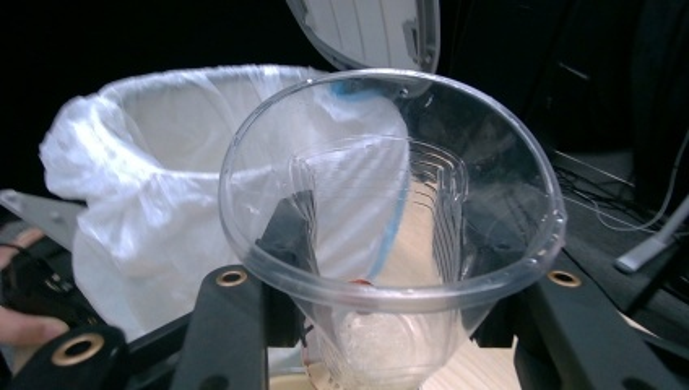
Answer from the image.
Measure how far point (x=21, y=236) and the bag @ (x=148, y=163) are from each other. The bag @ (x=148, y=163) lies at a distance from point (x=21, y=236) of about 19.9 cm.
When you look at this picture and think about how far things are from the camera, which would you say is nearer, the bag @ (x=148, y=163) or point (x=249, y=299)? For the bag @ (x=148, y=163) versus point (x=249, y=299), closer to the camera is point (x=249, y=299).
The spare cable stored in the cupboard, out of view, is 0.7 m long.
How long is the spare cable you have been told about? The spare cable is 0.7 m long.
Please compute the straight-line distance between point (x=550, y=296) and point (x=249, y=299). Point (x=550, y=296) and point (x=249, y=299) are 5.5 cm apart.
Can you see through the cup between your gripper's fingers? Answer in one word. Yes
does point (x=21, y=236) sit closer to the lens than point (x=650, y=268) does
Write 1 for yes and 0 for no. 1
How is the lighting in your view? The bin liner and cup are well lit, but much of the background is very dark.
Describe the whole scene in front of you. A clear plastic cup is between the dark fingers of my gripper, above a light wood-coloured surface. Behind it to the left is an open bin lined with a translucent white bag, and part of a person's hand shows at the left edge. The background is mostly dark, with some cables on the floor at the right.
